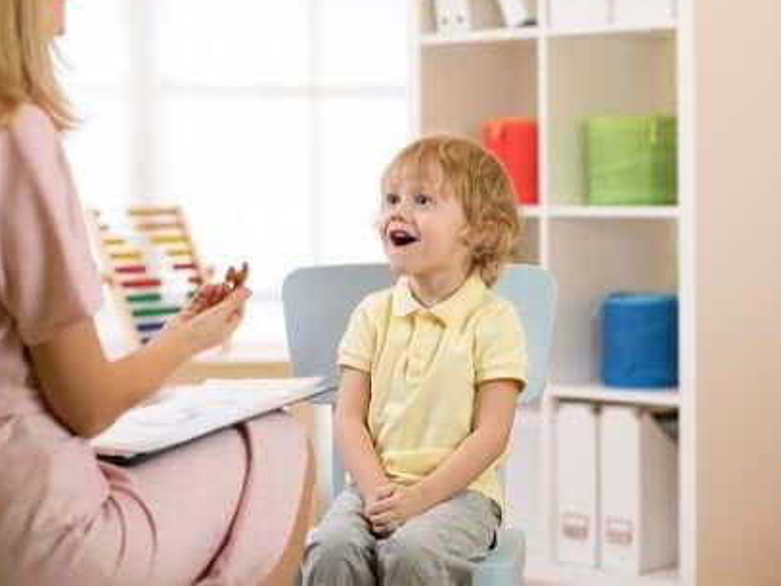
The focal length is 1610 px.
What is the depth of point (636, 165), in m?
3.432
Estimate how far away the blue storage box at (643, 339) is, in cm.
341.0
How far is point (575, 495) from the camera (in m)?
3.479
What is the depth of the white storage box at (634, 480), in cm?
341.4
